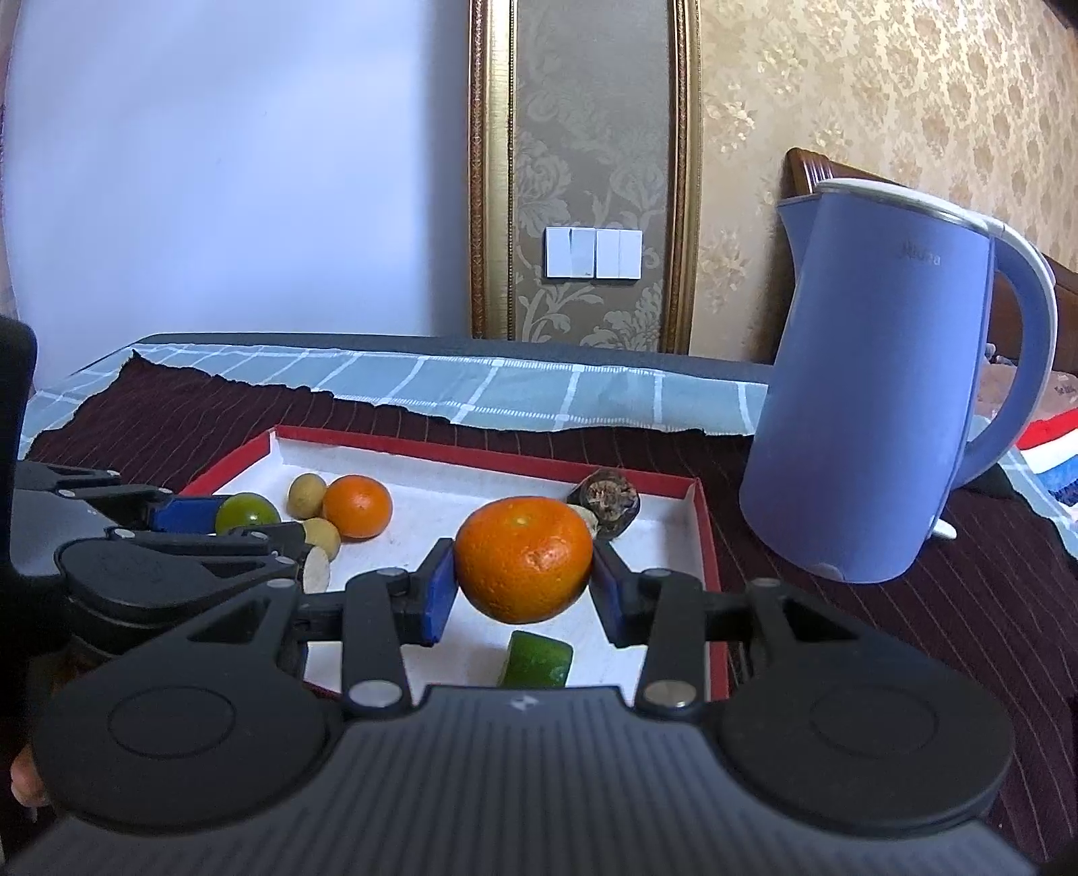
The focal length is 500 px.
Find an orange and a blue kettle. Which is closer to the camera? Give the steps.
Orange: pixel (522, 552), depth ≈ 12.6 cm
Blue kettle: pixel (859, 454), depth ≈ 23.7 cm
Compare the depths: 12.6 < 23.7
Closer to the camera: orange
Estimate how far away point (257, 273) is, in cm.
89.3
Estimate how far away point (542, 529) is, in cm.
13.0
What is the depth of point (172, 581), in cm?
10.3
